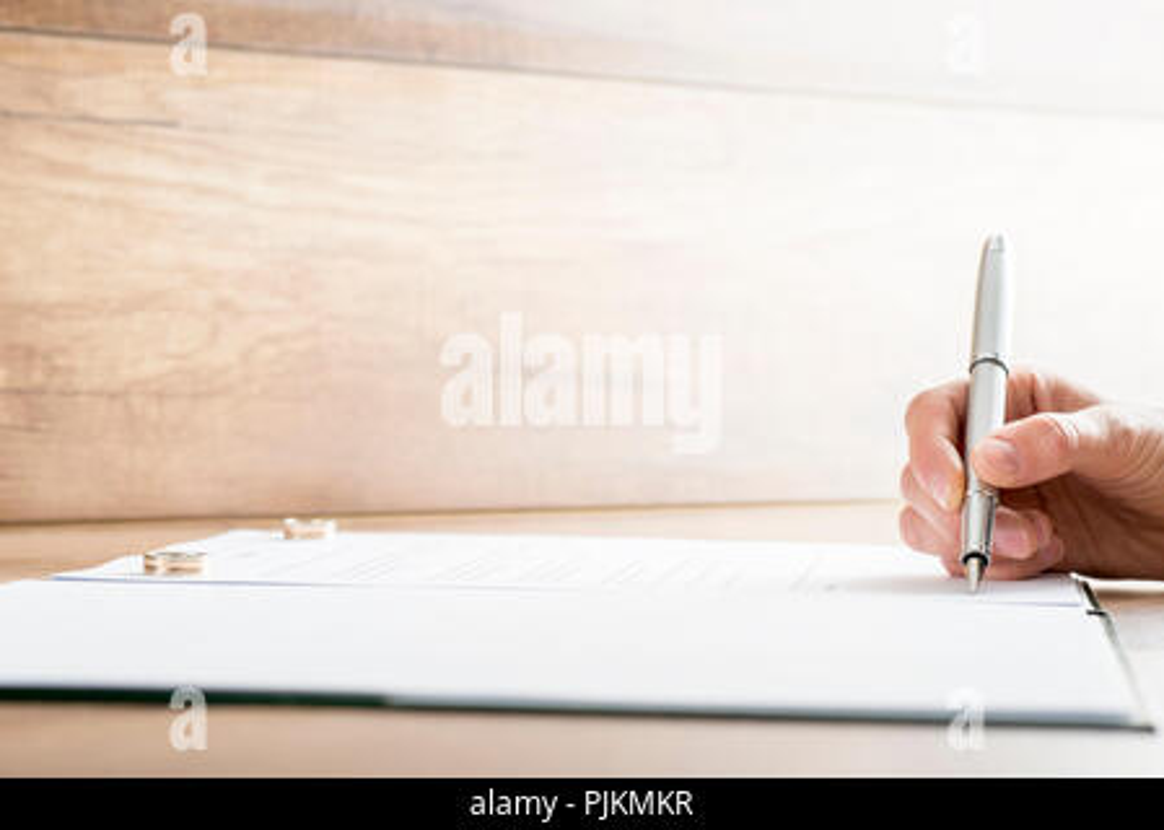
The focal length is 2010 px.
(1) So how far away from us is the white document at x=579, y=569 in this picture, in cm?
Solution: 71.2 cm
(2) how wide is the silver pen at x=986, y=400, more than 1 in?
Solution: No
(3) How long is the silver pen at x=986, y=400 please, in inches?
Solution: 5.0 in
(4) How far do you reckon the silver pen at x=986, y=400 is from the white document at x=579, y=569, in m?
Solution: 0.156 m
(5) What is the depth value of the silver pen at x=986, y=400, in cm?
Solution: 71.4 cm
